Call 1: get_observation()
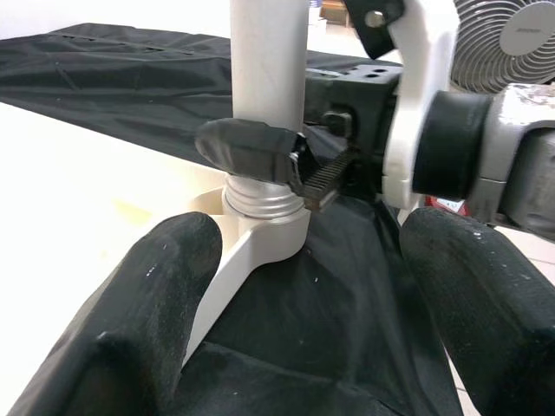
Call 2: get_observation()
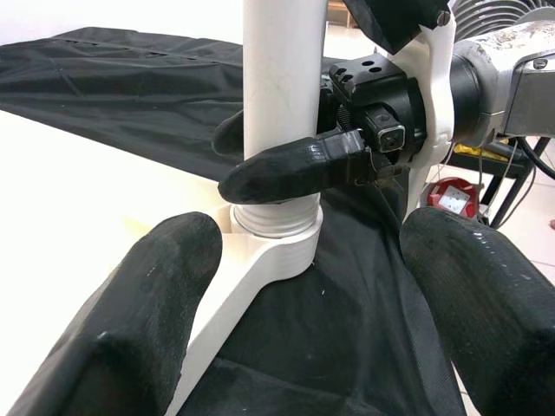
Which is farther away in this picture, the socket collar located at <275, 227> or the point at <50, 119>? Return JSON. {"estimate": "point at <50, 119>"}
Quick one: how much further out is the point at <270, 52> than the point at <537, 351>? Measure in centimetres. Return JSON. {"estimate_cm": 9.8}
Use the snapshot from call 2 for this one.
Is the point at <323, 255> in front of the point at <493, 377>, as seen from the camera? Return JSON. {"estimate": false}
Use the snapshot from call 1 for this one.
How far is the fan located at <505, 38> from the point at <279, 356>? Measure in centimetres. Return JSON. {"estimate_cm": 54.0}
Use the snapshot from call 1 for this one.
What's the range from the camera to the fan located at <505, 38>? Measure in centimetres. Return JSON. {"estimate_cm": 48.1}
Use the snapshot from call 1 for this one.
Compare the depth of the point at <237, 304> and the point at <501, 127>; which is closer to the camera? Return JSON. {"estimate": "point at <501, 127>"}
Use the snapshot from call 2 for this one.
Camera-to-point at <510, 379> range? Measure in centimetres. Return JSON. {"estimate_cm": 5.9}
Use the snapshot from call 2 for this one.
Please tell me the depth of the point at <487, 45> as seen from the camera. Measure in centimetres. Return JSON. {"estimate_cm": 18.6}
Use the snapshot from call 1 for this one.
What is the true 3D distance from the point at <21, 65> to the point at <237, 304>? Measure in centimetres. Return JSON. {"estimate_cm": 45.6}
